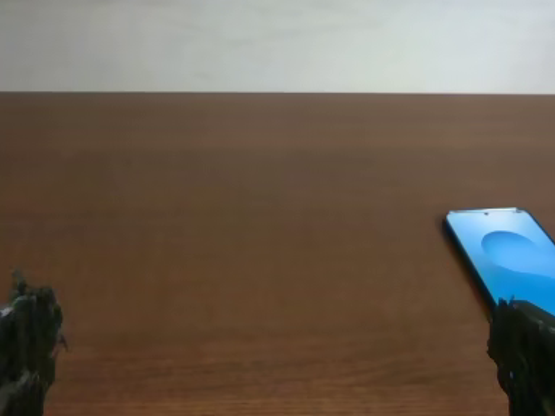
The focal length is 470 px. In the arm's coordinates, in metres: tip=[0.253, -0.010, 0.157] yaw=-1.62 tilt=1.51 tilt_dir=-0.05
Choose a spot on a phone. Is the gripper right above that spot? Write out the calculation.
Phone: pixel (523, 270)
Going straight down, the gripper lands: below the picture
Error right in the picture ≈ 0.175 m
Error up in the picture ≈ 0.189 m
Picture right, in the arm's axes = (cos(yaw), sin(yaw)) = (cos(-1.62), sin(-1.62)) = (-0.049, -0.999)
Picture up, in the arm's axes = (-sin(yaw), cos(yaw)) = (0.999, -0.049)
Move = error right × picture right + error up × picture up = 0.175 × (-0.049, -0.999) + 0.189 × (0.999, -0.049) = (0.180, -0.184) m
Target = tip + move = (0.253, -0.010) + (0.180, -0.184) = (0.433, -0.194) m
Distance to move = √(0.180² + (-0.184)²) = 0.257 m
Lined up (within 0.02 m)? 0.257 ≥ 0.02, so no
